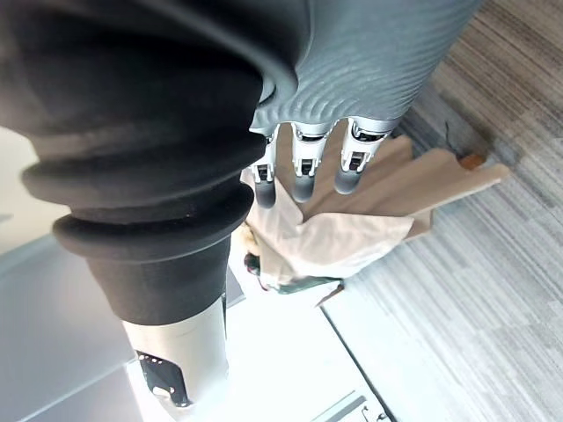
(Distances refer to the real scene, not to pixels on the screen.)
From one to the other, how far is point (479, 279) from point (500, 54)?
662 millimetres

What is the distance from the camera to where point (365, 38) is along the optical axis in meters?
0.065

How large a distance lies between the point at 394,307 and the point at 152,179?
5.399 feet

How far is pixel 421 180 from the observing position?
65.7cm

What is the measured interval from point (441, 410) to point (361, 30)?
2.117 metres

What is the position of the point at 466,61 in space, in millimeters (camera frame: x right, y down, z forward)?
(451, -372, 618)

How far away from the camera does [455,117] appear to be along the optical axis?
70.0cm

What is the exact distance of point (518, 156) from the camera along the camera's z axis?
611 mm

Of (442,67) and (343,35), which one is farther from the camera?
(442,67)

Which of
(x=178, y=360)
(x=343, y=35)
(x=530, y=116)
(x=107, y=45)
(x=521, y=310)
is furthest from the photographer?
(x=521, y=310)

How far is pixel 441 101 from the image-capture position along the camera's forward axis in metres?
0.713

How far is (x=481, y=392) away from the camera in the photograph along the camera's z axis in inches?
44.22

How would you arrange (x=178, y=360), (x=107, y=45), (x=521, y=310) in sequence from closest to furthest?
1. (x=107, y=45)
2. (x=178, y=360)
3. (x=521, y=310)

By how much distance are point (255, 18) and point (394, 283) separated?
1479 mm

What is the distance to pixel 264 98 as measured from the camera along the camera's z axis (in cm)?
7.7

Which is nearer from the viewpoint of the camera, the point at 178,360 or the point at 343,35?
the point at 343,35

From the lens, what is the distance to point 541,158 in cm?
57.3

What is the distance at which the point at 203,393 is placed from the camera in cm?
10.2

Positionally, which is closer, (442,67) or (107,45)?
(107,45)

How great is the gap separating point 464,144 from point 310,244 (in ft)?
1.696

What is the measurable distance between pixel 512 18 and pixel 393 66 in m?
0.702

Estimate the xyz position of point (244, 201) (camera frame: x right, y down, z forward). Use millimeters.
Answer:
(-8, -5, 67)

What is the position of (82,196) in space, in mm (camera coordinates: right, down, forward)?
(-37, -4, 50)
